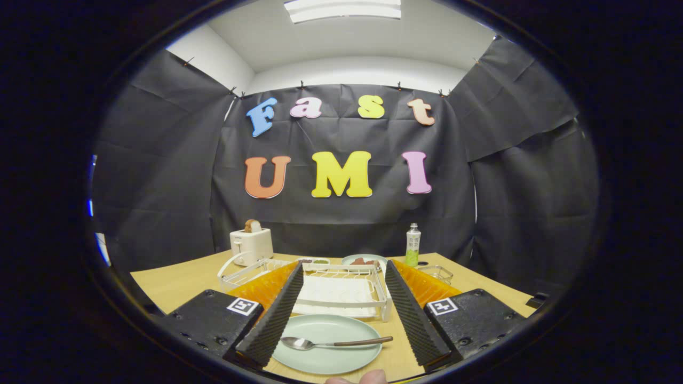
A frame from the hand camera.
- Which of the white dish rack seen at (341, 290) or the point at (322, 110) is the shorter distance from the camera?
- the white dish rack seen at (341, 290)
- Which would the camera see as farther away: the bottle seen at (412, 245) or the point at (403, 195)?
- the point at (403, 195)
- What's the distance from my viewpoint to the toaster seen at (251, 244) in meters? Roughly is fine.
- ~0.57 m
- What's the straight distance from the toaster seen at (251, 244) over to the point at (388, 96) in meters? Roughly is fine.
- ~1.39 m
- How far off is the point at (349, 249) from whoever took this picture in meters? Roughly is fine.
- ~0.93 m
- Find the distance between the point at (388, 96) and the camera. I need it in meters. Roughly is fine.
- ~1.07 m
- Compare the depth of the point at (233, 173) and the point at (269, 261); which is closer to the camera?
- the point at (269, 261)
